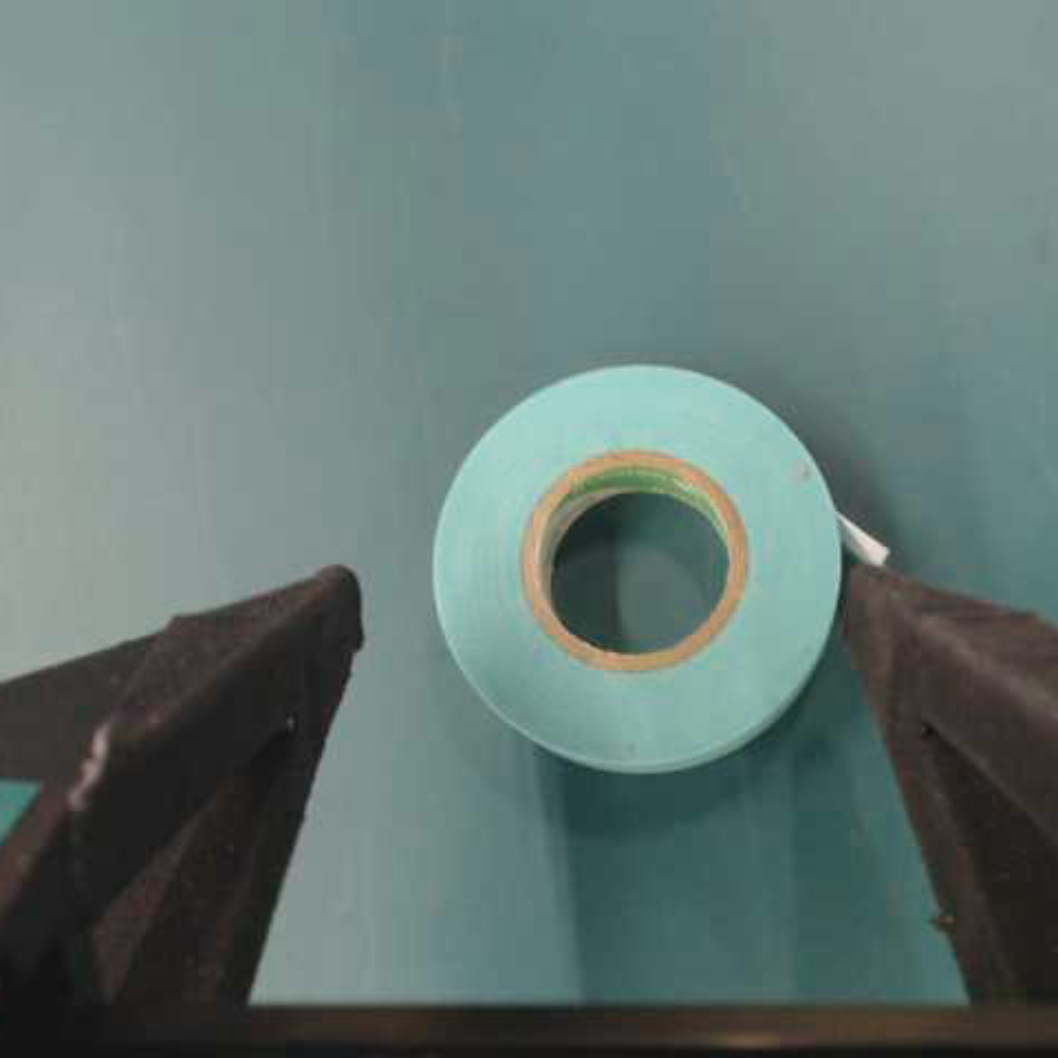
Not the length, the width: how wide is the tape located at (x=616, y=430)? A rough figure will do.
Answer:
~5 centimetres
